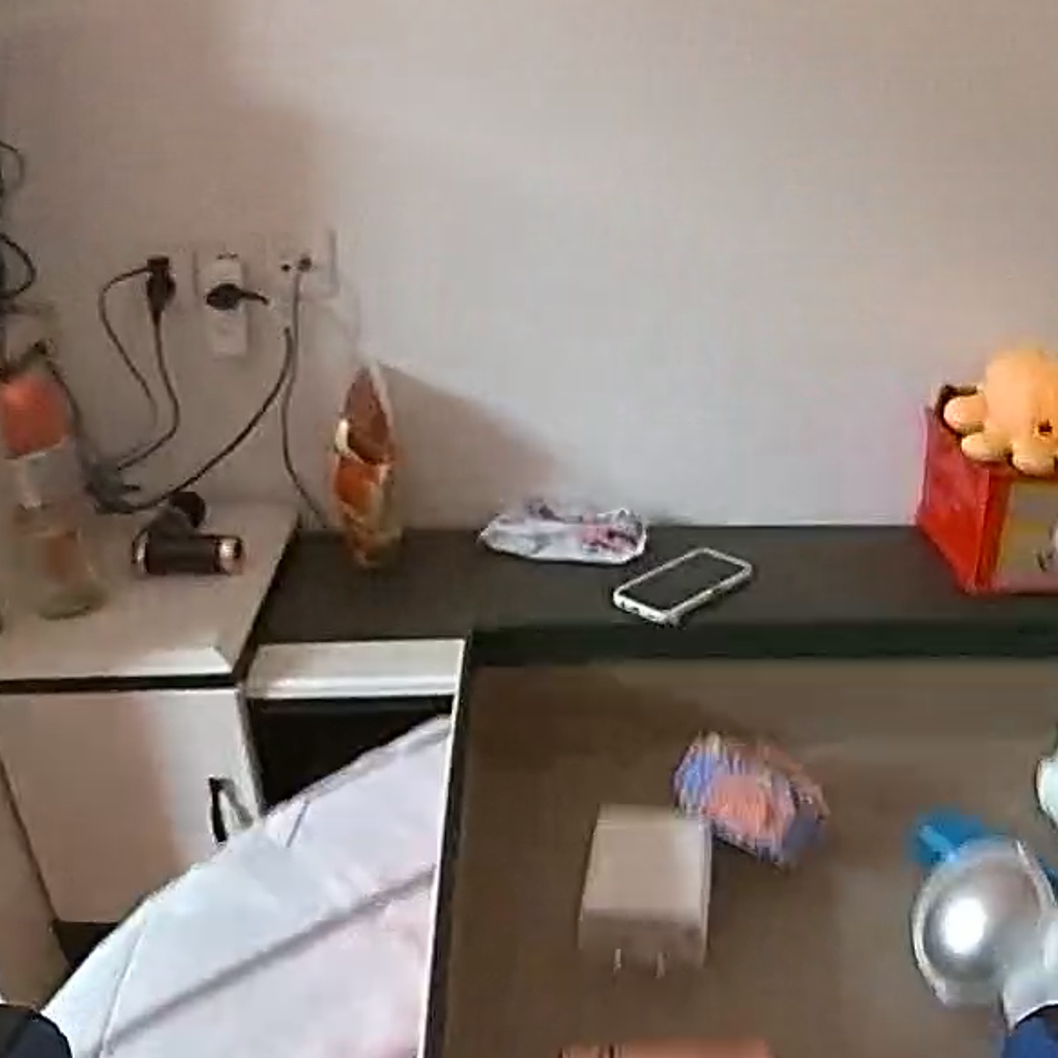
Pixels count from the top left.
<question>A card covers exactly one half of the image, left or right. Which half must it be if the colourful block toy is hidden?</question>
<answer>right</answer>
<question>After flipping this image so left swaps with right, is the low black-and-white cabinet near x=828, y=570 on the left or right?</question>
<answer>left</answer>
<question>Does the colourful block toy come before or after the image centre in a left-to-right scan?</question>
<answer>after</answer>
